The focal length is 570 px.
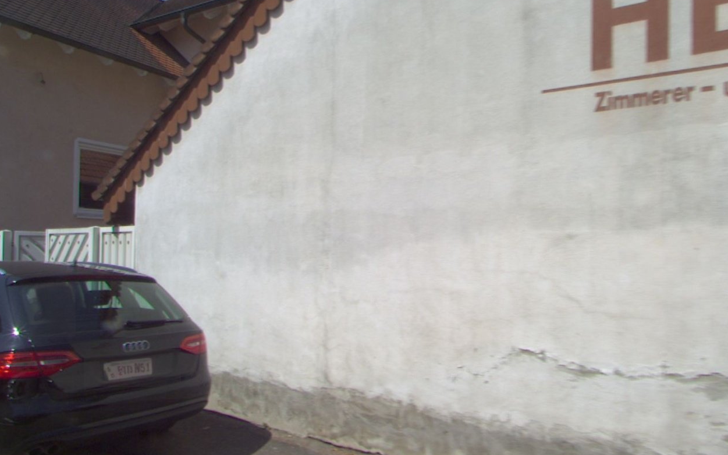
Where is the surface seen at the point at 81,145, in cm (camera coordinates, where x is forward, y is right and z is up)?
(1123, -532, 148)

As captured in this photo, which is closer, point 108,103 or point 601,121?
point 601,121

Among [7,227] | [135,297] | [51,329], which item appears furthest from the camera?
[7,227]

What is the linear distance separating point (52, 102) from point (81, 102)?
52 cm

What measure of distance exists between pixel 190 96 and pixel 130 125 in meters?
6.86

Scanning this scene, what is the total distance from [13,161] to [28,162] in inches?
9.7

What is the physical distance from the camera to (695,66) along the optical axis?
10.3ft

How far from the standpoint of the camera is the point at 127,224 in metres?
7.08

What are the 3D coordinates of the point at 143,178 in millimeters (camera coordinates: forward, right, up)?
(6405, -2387, 511)

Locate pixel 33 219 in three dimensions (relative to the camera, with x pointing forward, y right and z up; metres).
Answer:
(10.43, -5.77, 0.13)

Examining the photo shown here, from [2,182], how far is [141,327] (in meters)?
7.50

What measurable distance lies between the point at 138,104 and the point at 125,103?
296 mm

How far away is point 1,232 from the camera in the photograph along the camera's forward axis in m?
9.26

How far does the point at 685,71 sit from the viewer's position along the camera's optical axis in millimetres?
3156

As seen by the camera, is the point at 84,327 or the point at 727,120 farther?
the point at 84,327

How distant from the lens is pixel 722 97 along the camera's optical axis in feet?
9.99

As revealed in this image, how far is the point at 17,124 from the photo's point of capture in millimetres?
10257

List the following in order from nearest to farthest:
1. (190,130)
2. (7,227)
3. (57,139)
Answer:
1. (190,130)
2. (7,227)
3. (57,139)

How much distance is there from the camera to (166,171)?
6.19 m

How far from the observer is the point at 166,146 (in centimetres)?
609

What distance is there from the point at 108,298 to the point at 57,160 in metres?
6.91

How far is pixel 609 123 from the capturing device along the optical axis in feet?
11.2

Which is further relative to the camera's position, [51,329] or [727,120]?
[51,329]
